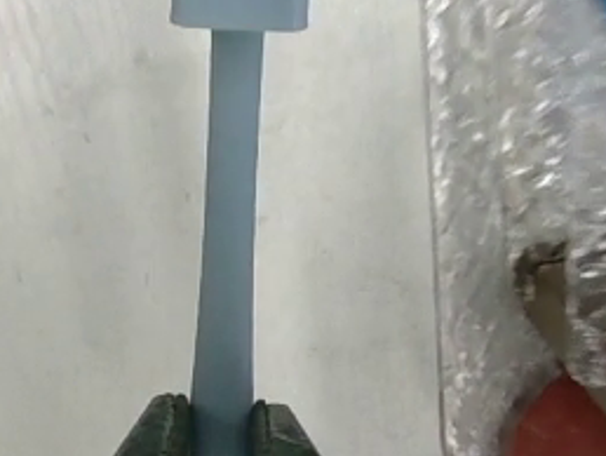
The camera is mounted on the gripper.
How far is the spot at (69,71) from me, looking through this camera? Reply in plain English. The spot at (69,71) has a depth from the camera of 23.7 cm.
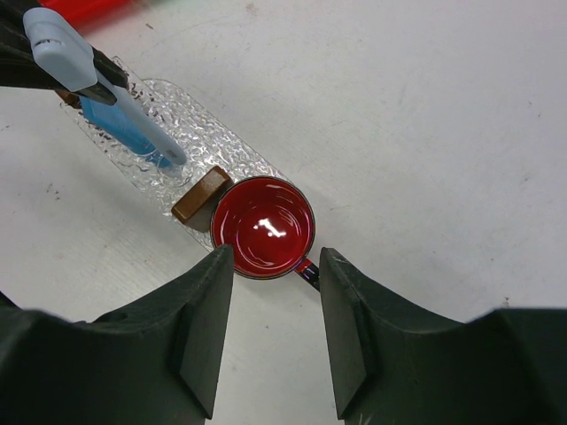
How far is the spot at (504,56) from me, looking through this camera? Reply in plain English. The spot at (504,56) has a depth from the camera of 41.6 cm.
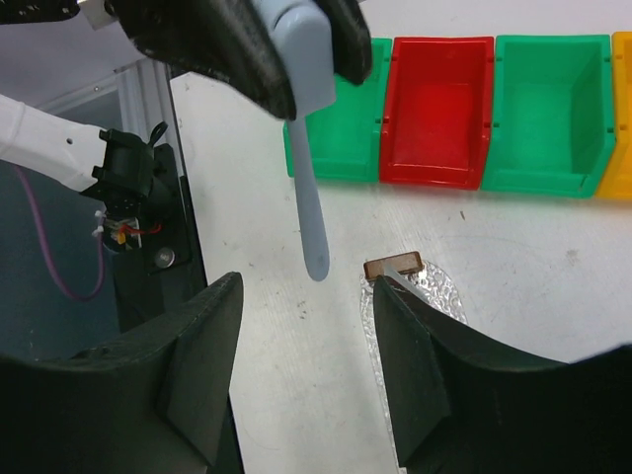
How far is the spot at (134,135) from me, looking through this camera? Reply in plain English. The spot at (134,135) has a depth from the camera of 47.3 cm.
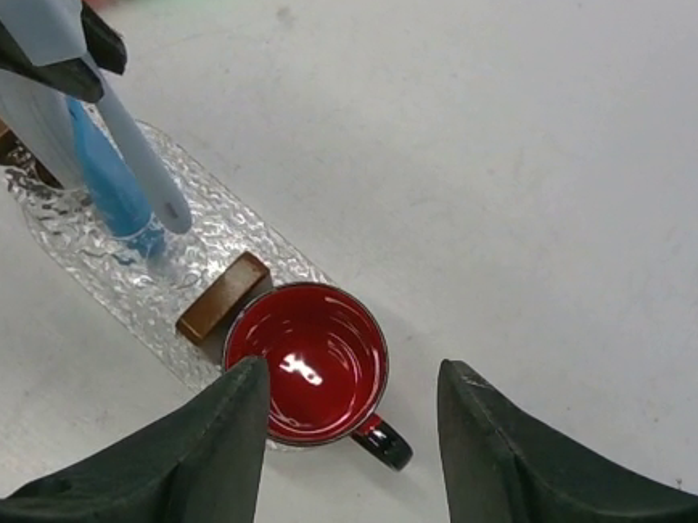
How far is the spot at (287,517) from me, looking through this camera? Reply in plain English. The spot at (287,517) has a depth from the camera of 39.3 cm.
